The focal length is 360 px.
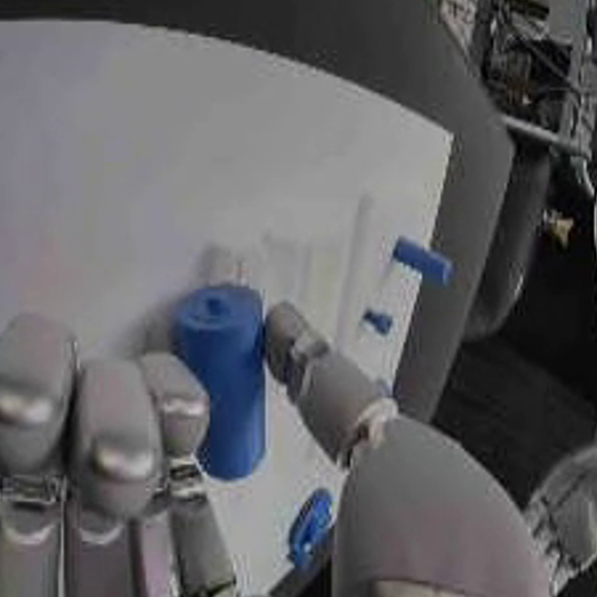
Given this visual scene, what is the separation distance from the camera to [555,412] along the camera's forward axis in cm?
209.4

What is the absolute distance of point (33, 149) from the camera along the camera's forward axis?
81 mm

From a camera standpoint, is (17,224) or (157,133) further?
(157,133)

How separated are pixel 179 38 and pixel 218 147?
36mm

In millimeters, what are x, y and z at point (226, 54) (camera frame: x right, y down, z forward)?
(-24, -73, 122)

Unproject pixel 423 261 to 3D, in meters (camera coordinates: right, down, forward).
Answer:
(0.089, -0.023, 0.252)

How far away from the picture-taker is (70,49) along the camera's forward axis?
81mm

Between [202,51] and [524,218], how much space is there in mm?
1406

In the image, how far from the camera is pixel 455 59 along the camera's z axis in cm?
28.3

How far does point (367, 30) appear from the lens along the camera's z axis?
0.18 m

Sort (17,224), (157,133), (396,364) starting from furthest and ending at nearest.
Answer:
(396,364), (157,133), (17,224)

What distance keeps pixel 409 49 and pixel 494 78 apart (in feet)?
3.85

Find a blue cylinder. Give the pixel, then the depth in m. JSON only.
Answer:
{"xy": [224, 378], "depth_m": 0.125}

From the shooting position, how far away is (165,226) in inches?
4.85

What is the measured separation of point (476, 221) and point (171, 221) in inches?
19.35

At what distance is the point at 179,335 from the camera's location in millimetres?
126

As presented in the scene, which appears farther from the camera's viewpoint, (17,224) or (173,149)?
(173,149)

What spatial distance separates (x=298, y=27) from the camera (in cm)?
14.8
